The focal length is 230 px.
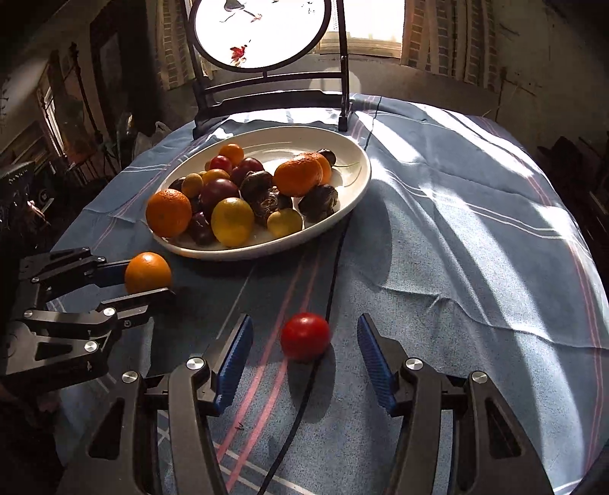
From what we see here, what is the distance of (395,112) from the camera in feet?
1.494

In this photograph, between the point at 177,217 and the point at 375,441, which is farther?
the point at 177,217

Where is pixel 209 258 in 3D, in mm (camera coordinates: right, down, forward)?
(-72, 0, 165)

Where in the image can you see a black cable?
(335, 266)

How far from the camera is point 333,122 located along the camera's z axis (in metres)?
0.423

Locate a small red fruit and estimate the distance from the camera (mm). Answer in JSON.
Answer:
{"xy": [305, 336], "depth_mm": 130}

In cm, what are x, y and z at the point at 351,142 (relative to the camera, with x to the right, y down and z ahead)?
(5.6, -14.2, 25.8)

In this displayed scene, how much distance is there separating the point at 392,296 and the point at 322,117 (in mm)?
442

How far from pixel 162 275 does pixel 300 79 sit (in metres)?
0.456

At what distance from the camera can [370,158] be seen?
0.923 ft

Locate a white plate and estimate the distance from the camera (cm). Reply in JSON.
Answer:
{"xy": [357, 190], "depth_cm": 20.0}

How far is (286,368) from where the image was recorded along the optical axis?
0.140m

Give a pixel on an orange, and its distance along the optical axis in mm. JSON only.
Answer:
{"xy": [147, 272], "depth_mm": 130}

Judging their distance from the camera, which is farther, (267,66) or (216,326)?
(267,66)

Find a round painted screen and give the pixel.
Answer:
(263, 30)

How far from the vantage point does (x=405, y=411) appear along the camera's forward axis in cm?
6.1

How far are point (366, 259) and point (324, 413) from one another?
0.119 meters

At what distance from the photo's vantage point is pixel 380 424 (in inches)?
4.07

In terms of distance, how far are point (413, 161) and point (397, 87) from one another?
0.863 meters

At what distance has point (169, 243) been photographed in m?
0.177

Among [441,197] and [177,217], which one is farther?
[441,197]

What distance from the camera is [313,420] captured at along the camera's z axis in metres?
0.115
